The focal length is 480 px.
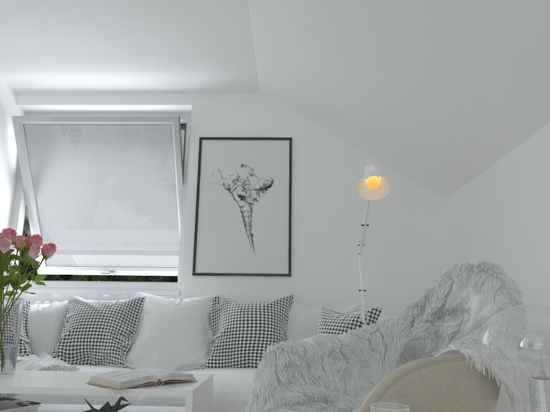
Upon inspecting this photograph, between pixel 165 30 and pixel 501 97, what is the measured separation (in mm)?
1990

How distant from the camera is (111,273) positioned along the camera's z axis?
4.00 metres

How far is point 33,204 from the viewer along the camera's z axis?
12.8 feet

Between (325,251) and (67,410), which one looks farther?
(325,251)

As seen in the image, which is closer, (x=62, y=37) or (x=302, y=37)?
(x=302, y=37)

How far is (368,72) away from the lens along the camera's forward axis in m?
2.61

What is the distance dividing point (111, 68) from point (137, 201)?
1056mm

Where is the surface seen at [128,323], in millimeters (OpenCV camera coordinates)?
(-920, 739, 2984)

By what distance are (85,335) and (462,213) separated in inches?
99.8

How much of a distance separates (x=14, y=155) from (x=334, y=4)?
2895 mm

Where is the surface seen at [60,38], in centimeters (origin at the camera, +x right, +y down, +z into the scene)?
(-138, -108, 307)

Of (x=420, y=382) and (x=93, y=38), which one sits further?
(x=93, y=38)

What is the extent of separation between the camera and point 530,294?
228cm

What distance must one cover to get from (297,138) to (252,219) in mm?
728

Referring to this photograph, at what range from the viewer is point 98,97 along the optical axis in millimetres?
3830

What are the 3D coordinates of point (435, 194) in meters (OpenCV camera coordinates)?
(1.21, -0.09, 3.57)

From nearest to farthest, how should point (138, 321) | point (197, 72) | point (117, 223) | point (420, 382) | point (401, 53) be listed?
point (420, 382) → point (401, 53) → point (138, 321) → point (197, 72) → point (117, 223)

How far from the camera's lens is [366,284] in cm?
344

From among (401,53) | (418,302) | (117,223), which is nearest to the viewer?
(418,302)

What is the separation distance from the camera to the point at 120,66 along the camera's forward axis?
3.42 metres

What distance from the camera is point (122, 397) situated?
1.77m

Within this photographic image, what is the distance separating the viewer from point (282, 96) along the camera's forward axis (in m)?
3.59

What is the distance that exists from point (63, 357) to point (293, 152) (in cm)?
210
